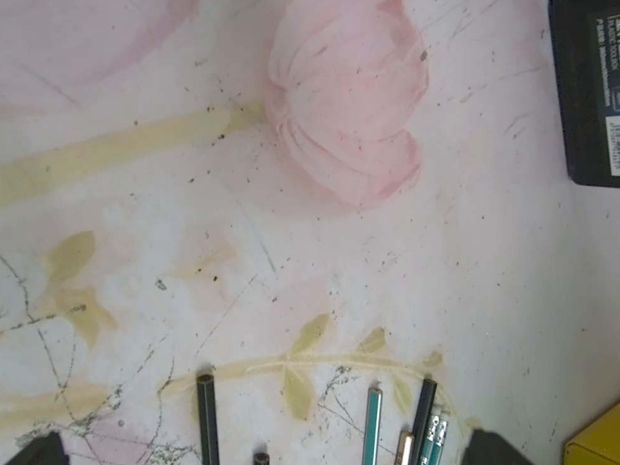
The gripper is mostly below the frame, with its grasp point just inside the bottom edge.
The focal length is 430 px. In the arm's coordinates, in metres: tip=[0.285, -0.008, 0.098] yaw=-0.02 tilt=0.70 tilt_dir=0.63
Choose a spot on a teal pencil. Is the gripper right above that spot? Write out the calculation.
Teal pencil: pixel (373, 394)
Where the gripper would land: (147, 348)
Offset right in the picture ≈ 0.122 m
Offset up in the picture ≈ -0.048 m
Picture right, in the arm's axes = (cos(yaw), sin(yaw)) = (cos(-0.02), sin(-0.02)) = (1.000, -0.020)
Picture up, in the arm's axes = (-sin(yaw), cos(yaw)) = (0.020, 1.000)
Move = offset right · picture right + offset up · picture up = 0.122 · (1.000, -0.020) + (-0.048) · (0.020, 1.000) = (0.121, -0.050) m
Target = tip + move = (0.285, -0.008) + (0.121, -0.050) = (0.406, -0.058) m
Length of the move = √(0.121² + (-0.050)²) = 0.131 m
Lined up (within 0.02 m)? 0.131 ≥ 0.02, so no
